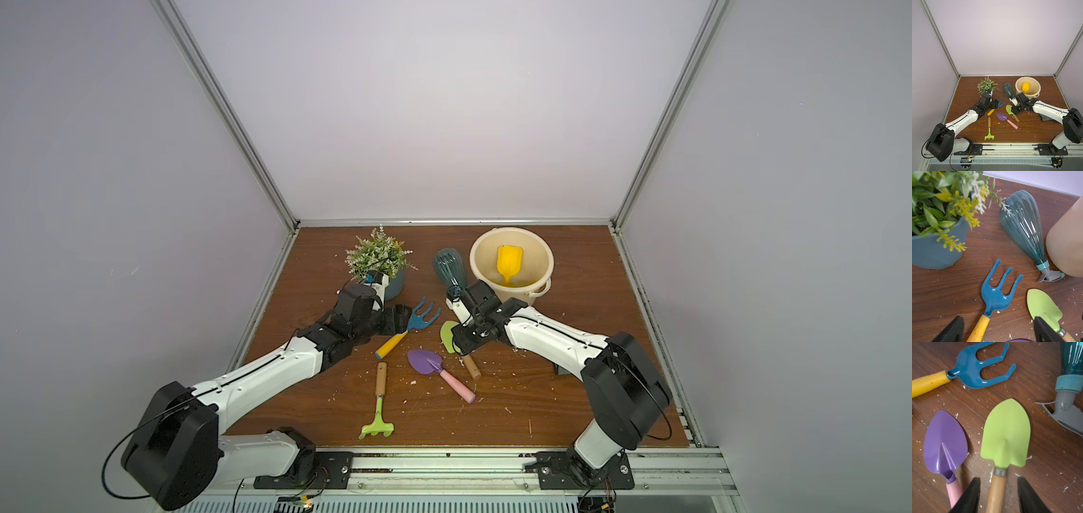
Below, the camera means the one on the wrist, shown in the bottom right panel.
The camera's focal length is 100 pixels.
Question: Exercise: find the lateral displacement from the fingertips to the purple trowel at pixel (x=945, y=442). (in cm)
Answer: Maybe 9.3 cm to the left.

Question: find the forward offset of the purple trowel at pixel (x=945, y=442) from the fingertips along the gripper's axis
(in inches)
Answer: The purple trowel at pixel (x=945, y=442) is 3.2 in ahead.

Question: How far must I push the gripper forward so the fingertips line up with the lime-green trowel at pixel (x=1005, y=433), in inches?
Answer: Close to 3.2 in.

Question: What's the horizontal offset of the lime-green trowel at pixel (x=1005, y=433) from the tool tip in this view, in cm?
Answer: About 1.5 cm to the right, I think.

